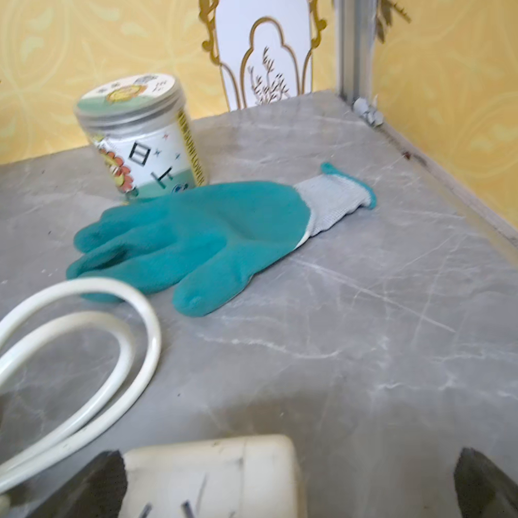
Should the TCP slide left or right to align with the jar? left
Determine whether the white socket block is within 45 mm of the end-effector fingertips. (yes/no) yes
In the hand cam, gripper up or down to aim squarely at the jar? up
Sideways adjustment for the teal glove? 55 mm to the left
